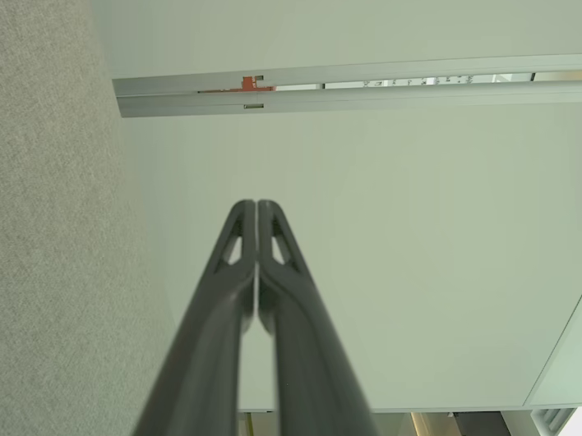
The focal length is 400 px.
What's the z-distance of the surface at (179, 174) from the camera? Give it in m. Roughly 0.752 metres.
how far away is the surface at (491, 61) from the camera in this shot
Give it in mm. Estimated at 667 millimetres.
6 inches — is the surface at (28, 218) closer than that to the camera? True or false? false
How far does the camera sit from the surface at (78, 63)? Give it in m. The depth is 0.277 metres.
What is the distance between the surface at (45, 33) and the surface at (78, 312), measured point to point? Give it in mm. roughly 193 millimetres
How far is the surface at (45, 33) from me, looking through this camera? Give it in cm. I'd say 23.3 centimetres.
